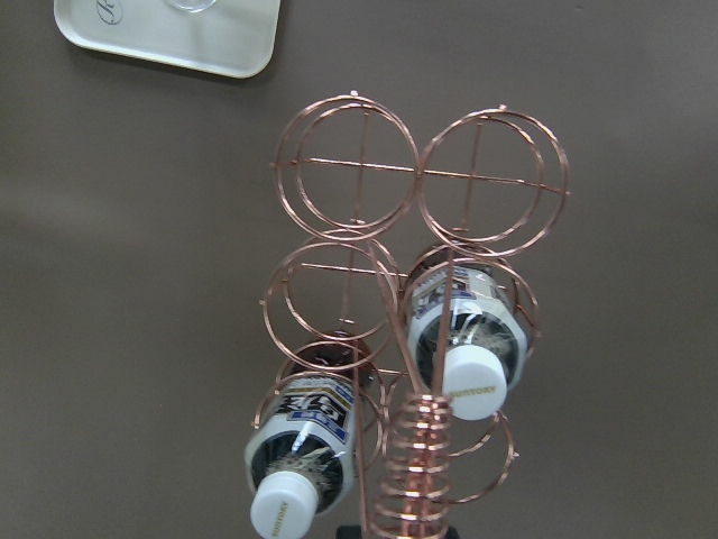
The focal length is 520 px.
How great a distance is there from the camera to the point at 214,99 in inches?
20.95

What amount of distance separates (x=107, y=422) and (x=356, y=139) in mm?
412

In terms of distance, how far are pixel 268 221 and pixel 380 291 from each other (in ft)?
0.46

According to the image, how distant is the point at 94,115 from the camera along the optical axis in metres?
0.53

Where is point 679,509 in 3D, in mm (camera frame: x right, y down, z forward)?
(370, 274, 600)

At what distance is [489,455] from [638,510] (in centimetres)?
19.0

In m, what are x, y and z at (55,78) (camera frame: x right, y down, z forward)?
(-0.309, -0.198, 0.528)

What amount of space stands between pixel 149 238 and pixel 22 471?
305mm

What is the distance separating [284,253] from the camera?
1.822 feet

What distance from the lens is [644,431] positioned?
0.59 metres

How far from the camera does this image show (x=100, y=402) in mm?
574

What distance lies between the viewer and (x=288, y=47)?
0.53 meters

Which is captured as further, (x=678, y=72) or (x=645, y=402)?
(x=645, y=402)

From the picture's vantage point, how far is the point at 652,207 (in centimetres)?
55.3

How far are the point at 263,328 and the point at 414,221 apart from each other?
199 millimetres

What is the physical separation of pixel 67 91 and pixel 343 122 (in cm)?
28.2

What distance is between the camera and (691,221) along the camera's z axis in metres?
0.56

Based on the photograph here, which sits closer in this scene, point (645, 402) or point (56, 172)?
point (56, 172)

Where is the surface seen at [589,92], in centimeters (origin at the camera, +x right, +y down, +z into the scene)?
(23.7, -18.6, 53.7)

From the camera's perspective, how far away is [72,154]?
21.20 inches
